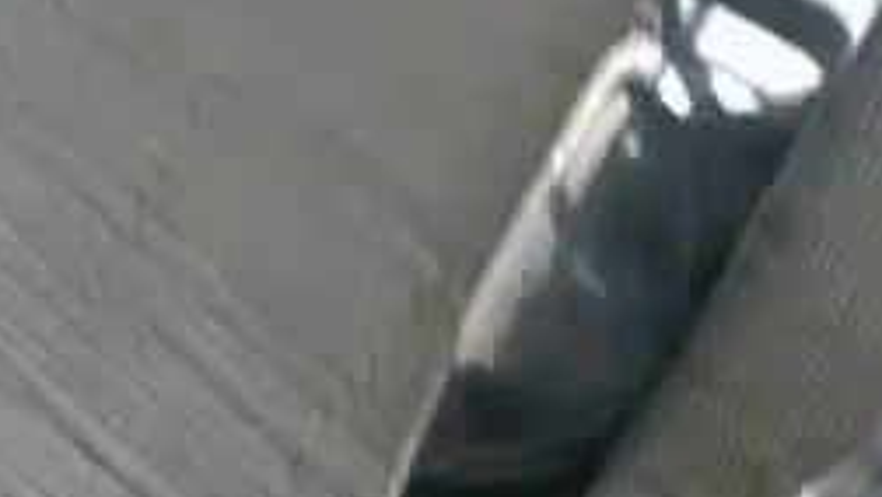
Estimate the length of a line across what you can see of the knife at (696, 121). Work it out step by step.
Actual size ≈ 1.9 cm
Edge pixels: (600, 63), (777, 170)
Apparent size = √((777 - 600)² + (170 - 63)²) = 207 px
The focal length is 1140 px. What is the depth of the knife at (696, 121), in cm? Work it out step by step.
Depth = focal length · actual size / apparent size = 1140 · 1.9 / 207 = 10.5 cm
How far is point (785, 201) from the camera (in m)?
0.103
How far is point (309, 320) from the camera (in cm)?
12.0
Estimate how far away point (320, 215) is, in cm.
11.8
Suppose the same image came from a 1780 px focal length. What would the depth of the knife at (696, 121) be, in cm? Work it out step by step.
Depth = focal length · actual size / apparent size = 1780 · 1.9 / 207 = 16.3 cm
